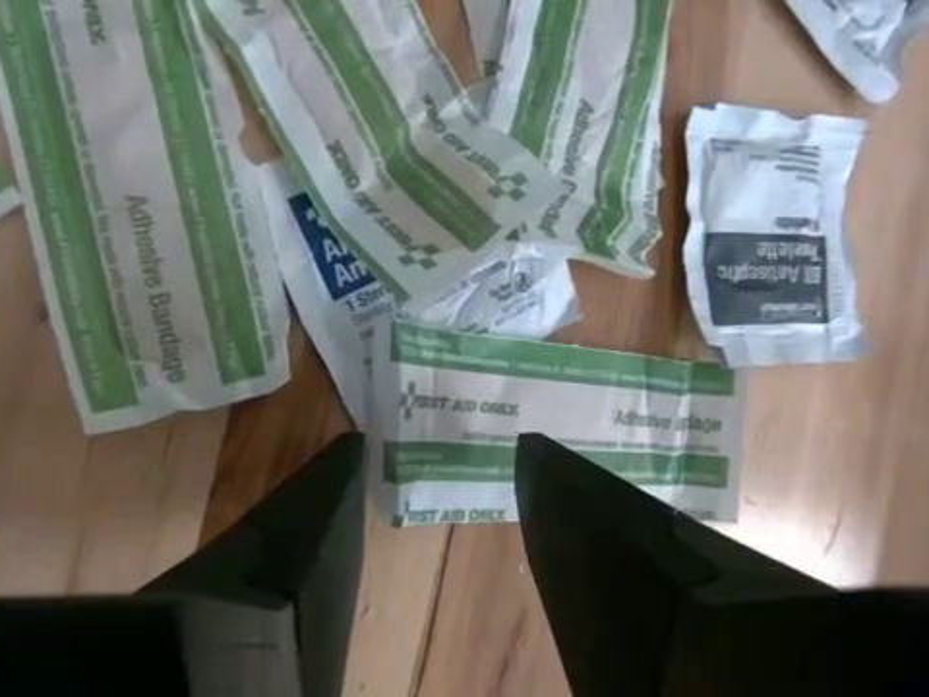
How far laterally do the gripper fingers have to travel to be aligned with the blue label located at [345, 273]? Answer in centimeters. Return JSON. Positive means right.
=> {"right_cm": -1.8}
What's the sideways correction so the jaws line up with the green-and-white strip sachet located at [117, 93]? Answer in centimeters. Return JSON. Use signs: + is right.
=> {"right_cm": -5.0}
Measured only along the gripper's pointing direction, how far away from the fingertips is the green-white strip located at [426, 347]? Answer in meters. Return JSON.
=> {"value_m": 0.008}
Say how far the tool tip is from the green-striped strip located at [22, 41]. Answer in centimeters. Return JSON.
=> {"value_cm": 9.0}
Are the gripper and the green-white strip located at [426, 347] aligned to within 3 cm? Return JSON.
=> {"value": true}
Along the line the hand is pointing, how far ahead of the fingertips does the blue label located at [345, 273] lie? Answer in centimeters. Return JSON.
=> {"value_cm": 0.7}
